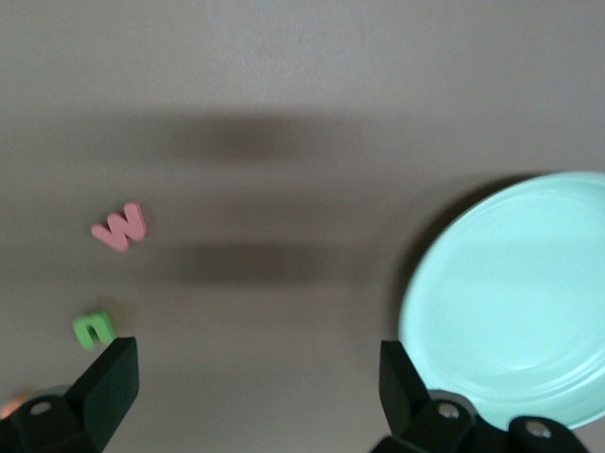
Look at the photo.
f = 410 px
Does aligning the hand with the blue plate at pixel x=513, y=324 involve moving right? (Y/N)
Y

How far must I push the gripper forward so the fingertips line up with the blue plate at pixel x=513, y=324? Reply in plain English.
About 13.2 cm.

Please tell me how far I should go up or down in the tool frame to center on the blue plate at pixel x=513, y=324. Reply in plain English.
It's 4.9 cm down.

